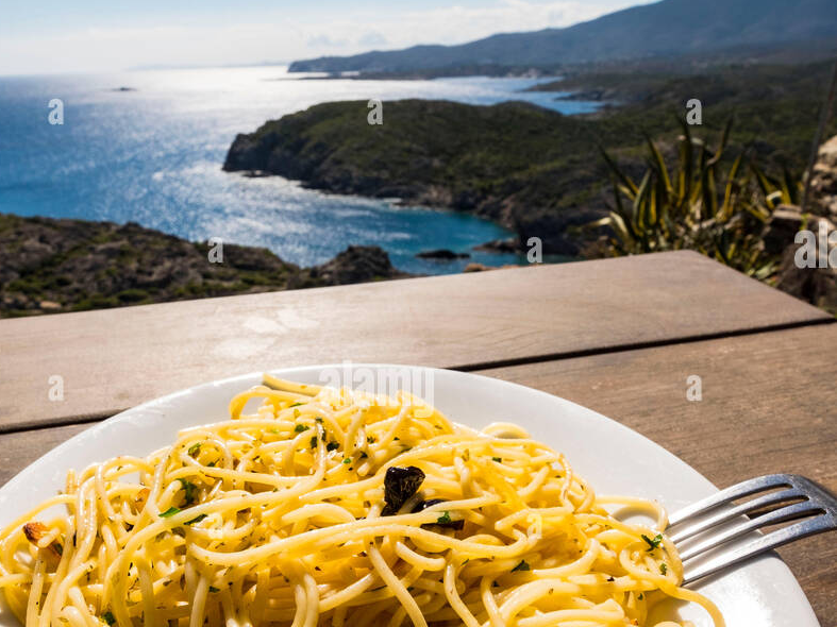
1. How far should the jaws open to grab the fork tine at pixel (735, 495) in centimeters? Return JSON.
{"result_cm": 0.5}
